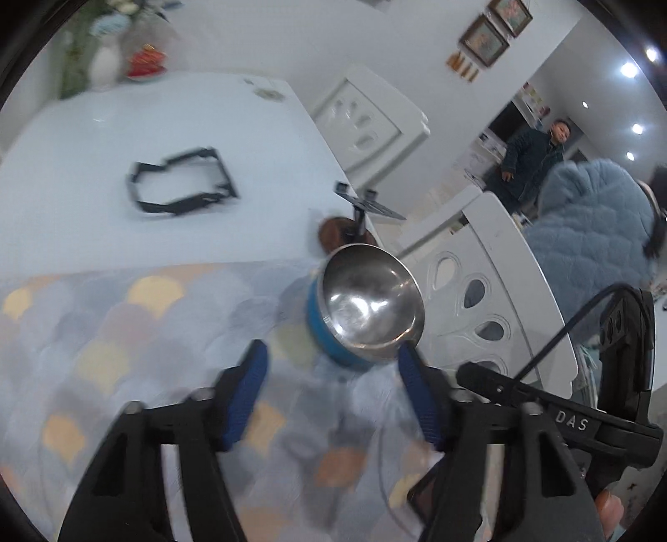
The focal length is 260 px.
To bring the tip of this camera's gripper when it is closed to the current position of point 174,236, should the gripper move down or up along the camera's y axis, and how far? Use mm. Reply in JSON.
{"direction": "up", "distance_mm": 82}

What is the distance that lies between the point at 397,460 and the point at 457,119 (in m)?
1.35

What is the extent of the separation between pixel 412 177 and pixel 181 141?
48.88 inches

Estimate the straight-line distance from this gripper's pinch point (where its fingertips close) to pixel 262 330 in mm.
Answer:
121

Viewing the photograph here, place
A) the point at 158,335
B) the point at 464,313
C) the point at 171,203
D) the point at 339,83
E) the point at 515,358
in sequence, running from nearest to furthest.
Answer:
the point at 158,335, the point at 171,203, the point at 515,358, the point at 464,313, the point at 339,83

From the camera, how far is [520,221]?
8.014ft

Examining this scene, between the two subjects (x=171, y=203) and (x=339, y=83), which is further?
(x=339, y=83)

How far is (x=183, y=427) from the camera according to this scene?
0.189 feet

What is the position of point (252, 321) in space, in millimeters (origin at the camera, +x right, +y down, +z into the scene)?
(-74, 41, 232)

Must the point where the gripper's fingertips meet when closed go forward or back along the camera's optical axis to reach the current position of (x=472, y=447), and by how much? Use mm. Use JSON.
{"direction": "back", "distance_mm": 79}

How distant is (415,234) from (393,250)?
4.8cm

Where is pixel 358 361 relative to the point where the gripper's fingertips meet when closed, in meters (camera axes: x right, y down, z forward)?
(0.024, 0.038, 0.084)

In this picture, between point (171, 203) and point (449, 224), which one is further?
point (449, 224)

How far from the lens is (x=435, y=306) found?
1.280 feet

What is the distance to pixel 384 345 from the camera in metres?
0.24

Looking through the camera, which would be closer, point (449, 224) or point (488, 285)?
point (488, 285)

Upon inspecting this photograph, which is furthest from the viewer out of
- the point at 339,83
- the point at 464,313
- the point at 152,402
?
the point at 339,83

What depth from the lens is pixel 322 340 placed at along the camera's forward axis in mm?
229

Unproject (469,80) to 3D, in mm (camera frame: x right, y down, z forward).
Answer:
(618, -881, 754)

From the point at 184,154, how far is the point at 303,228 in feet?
0.69

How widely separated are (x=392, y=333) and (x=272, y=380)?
0.415 feet

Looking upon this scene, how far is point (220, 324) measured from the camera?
21.7cm

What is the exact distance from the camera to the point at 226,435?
0.201 ft

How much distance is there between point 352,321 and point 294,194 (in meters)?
0.21

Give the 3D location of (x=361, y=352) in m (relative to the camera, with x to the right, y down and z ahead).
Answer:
(0.026, 0.061, 0.205)

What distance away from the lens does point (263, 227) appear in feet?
1.02

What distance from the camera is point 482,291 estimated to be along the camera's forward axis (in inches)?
13.36
